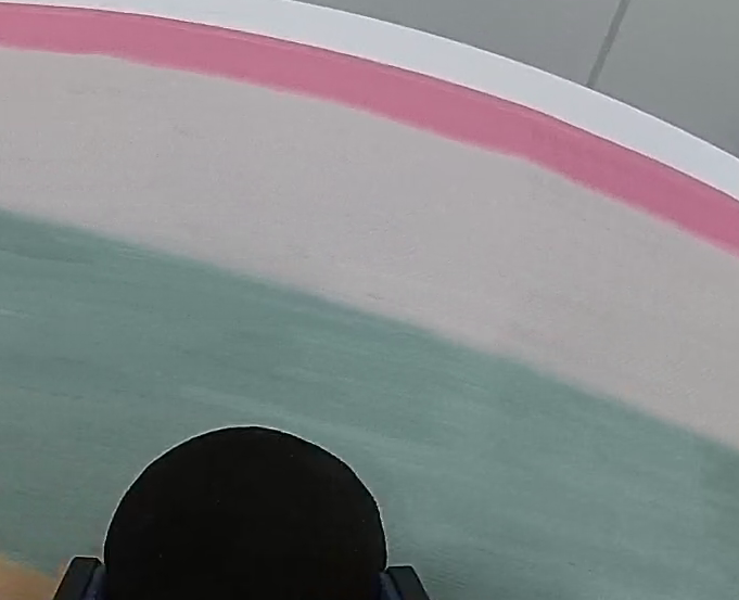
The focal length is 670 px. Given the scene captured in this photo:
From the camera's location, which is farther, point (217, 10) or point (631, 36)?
point (631, 36)

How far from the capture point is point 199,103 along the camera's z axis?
205mm

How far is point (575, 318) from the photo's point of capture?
17.8cm

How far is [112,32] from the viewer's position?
226 millimetres

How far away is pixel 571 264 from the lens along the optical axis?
191mm

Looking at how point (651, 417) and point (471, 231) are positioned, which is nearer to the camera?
point (651, 417)

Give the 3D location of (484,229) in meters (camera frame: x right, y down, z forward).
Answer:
(0.033, -0.021, 0.191)

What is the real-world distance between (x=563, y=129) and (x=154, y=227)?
149 millimetres

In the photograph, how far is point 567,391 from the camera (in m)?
0.163

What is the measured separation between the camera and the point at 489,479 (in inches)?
5.65

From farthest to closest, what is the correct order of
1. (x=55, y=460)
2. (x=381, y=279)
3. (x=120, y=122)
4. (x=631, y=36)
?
(x=631, y=36) > (x=120, y=122) > (x=381, y=279) > (x=55, y=460)

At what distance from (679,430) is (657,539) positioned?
0.033 metres

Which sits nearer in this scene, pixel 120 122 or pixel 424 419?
pixel 424 419

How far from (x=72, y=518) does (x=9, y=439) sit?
0.024 m

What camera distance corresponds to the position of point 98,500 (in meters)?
0.122

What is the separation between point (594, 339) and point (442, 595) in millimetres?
84

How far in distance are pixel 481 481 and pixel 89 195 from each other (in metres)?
0.126

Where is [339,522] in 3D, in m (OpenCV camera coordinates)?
(-0.005, 0.040, 0.116)

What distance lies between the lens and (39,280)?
0.152m

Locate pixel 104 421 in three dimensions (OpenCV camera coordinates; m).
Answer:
(-0.056, 0.025, 0.133)

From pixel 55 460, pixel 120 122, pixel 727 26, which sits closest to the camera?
pixel 55 460

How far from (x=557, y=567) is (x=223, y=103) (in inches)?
6.51

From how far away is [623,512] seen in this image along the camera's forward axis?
0.477ft
